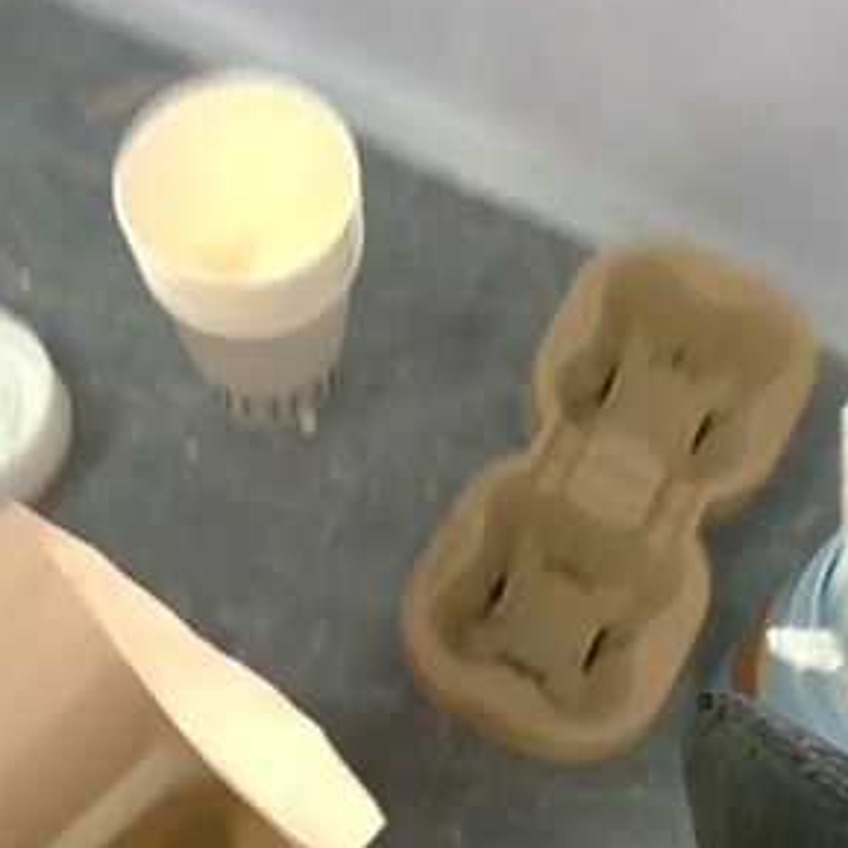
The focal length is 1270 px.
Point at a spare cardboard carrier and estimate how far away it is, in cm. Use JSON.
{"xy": [608, 497], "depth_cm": 48.8}
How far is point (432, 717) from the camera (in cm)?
53.4
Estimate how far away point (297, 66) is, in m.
0.64
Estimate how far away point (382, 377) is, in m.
0.58
